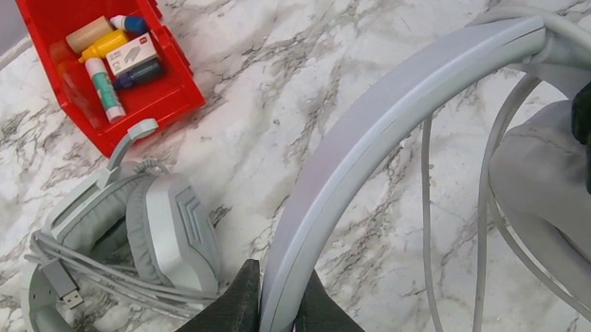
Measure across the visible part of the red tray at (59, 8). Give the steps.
Actual size ≈ 12.0 cm
Edge pixels: (50, 82), (161, 24)
Apparent size = sqrt((161 - 50)^2 + (82 - 24)^2) = 125 px
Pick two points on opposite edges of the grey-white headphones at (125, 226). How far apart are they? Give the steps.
Actual size ≈ 15.3 cm
Edge pixels: (30, 246), (205, 210)
Apparent size = sqrt((205 - 30)^2 + (246 - 210)^2) = 179 px
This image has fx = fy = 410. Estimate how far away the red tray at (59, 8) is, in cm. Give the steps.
Depth = focal length * actual size / apparent size = 410 * 12.0 / 125 = 39.4 cm
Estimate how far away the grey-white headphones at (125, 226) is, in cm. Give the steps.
Depth = focal length * actual size / apparent size = 410 * 15.3 / 179 = 35.0 cm
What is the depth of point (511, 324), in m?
0.38
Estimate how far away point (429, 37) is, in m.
0.44
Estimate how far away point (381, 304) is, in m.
0.39
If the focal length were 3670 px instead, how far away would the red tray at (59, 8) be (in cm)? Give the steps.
Depth = focal length * actual size / apparent size = 3670 * 12.0 / 125 = 352.3 cm
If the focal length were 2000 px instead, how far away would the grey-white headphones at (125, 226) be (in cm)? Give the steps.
Depth = focal length * actual size / apparent size = 2000 * 15.3 / 179 = 170.9 cm
